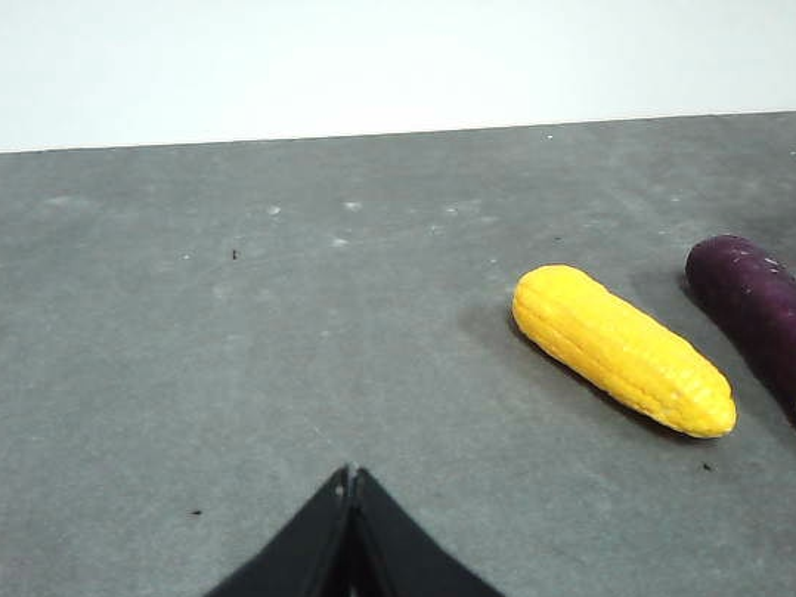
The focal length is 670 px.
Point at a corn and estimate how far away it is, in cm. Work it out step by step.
Location: (622, 350)
Edge pixels: (519, 282), (734, 425)
Size in the image = √((734 - 519)² + (425 - 282)²) = 258 px
Physical size ≈ 12.9 cm
Distance from the camera = focal length · physical size / size in the image = 670 · 12.9 / 258 = 33.5 cm
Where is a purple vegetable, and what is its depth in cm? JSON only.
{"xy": [758, 302], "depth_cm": 35.1}
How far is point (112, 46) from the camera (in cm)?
63.6
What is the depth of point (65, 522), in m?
0.27
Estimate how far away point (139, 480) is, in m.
0.29
